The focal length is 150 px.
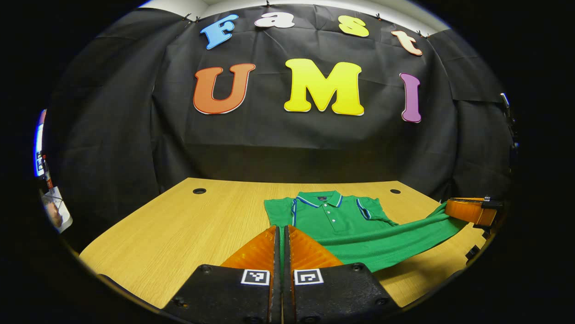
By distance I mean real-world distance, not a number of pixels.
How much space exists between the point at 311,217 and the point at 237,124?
0.48 meters

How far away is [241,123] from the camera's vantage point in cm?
56.5

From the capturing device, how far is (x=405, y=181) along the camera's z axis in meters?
0.59

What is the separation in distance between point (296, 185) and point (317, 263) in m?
0.54

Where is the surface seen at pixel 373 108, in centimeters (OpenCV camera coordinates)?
(38.9, -27.7, 54.5)

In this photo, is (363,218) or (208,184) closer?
(363,218)

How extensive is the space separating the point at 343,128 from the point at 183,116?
2.387 ft

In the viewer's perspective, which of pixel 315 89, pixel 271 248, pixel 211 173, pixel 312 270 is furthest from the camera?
pixel 211 173

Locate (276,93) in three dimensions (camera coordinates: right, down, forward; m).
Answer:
(-0.045, -0.321, 0.547)

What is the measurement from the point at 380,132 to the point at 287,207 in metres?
0.55

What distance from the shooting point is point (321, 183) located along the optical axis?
2.100 feet

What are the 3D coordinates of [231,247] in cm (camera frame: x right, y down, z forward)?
(-12.0, 21.0, 25.0)

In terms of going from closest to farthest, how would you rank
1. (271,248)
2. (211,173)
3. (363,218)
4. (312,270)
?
(312,270)
(271,248)
(363,218)
(211,173)

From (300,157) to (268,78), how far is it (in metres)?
0.41

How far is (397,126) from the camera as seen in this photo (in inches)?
21.93

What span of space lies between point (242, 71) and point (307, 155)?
20.19 inches

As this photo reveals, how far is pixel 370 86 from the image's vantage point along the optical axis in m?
0.52

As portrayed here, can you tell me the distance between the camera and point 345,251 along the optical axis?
23.0 cm

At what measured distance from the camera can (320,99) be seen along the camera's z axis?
548mm

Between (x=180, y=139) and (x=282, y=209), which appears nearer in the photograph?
(x=282, y=209)

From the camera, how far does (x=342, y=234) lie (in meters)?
0.31

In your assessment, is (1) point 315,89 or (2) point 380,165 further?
(2) point 380,165

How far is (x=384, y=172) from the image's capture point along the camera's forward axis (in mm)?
629
